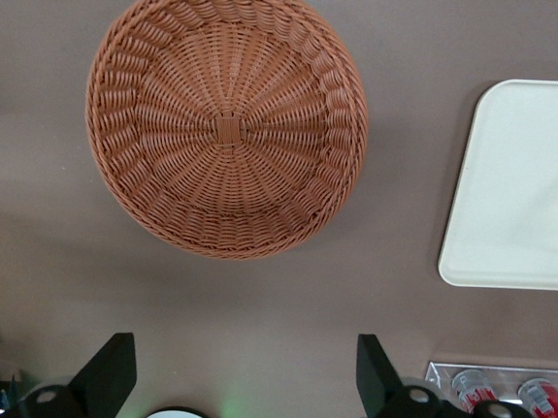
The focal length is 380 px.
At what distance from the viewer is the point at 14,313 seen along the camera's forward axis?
1.830 feet

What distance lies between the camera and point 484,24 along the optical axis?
15.57 inches

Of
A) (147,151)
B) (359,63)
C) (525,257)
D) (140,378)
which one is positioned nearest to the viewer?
(359,63)

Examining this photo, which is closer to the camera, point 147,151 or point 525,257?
point 147,151

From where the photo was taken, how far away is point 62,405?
0.099 m

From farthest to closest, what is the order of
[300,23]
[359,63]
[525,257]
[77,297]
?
[77,297], [525,257], [359,63], [300,23]

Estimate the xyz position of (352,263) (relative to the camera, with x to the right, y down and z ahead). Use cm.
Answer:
(10.0, 7.4, 50.9)

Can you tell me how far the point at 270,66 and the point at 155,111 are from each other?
0.138m

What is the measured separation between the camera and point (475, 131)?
0.433 m

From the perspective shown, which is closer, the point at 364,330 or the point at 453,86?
the point at 453,86

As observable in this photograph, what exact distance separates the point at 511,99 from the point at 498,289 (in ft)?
0.849

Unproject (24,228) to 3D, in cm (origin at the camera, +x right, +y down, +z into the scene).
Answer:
(-34.3, 2.6, 50.1)

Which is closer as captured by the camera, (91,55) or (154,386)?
(91,55)

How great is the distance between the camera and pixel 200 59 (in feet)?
1.328

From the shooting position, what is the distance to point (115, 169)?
1.371ft

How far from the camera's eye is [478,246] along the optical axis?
494 mm

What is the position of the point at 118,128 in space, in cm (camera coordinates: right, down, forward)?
(-17.7, -8.9, 41.6)

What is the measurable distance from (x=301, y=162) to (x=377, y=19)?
16.9cm

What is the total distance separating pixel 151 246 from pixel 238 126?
0.207 metres

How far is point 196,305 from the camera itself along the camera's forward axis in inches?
21.41

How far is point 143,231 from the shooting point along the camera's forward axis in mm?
499

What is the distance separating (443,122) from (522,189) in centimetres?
13.7

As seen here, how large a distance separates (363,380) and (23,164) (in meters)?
0.496
